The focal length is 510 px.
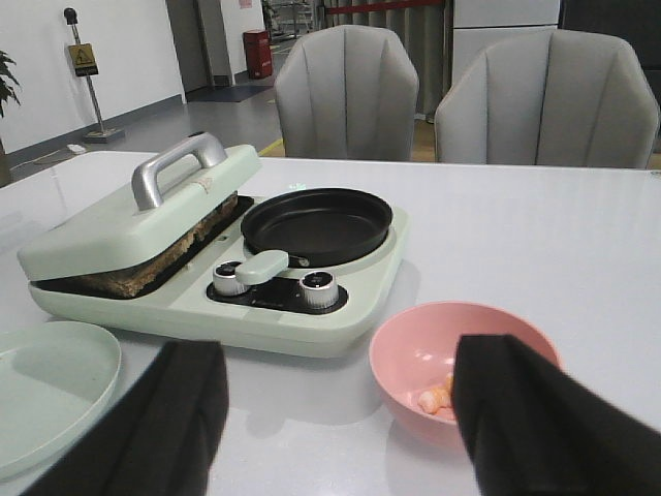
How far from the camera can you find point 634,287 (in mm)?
527

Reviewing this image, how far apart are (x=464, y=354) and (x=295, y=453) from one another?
0.308m

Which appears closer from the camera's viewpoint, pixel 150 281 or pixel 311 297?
pixel 311 297

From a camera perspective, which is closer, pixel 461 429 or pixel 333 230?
pixel 461 429

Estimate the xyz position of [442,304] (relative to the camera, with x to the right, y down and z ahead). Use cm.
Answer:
(9.4, 5.6, 41.8)

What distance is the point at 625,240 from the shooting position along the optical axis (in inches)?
24.26

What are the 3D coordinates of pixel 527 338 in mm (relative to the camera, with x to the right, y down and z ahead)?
(152, 78, 390)

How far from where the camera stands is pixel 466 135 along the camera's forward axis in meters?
1.256

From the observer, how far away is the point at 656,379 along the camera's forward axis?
1.352 ft

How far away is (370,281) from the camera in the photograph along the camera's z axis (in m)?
0.458

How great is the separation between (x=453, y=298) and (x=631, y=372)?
16.8 centimetres

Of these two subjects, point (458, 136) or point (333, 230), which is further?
point (458, 136)

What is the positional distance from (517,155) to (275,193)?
2.398 ft

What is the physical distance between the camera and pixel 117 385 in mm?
439

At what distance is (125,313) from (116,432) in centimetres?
42.3

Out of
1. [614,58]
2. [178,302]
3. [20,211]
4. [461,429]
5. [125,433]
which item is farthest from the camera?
[614,58]

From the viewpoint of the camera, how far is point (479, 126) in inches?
49.66

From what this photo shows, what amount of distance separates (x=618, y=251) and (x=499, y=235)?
0.131 metres

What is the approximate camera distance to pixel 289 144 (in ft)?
5.863

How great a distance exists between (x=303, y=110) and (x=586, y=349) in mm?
1459

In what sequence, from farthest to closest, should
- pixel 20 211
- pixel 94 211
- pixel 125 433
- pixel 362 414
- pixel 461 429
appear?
pixel 20 211 > pixel 94 211 > pixel 362 414 > pixel 461 429 > pixel 125 433

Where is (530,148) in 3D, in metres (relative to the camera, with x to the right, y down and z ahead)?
(0.503, -0.218, 1.271)

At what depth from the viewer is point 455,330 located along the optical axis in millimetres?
419
